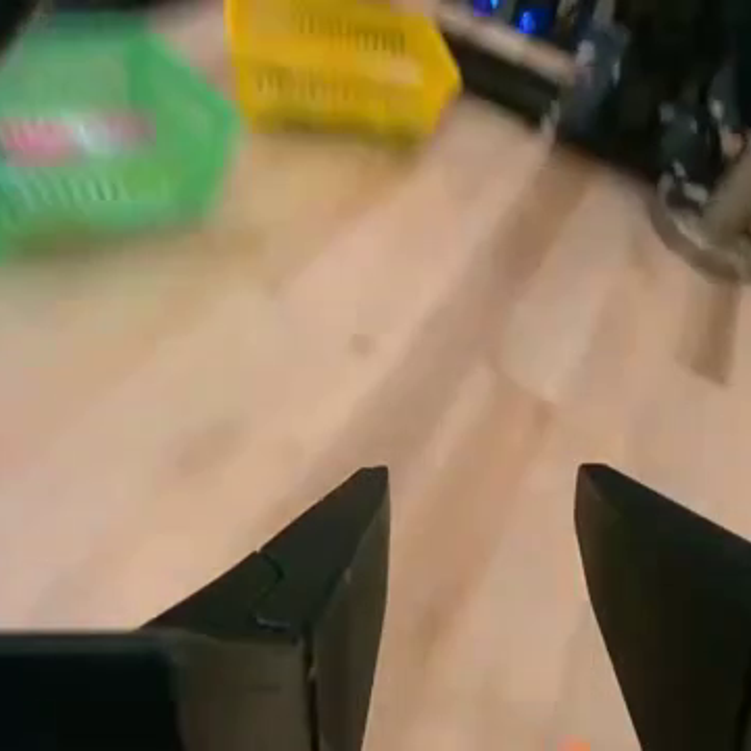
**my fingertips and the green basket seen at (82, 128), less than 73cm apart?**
Yep.

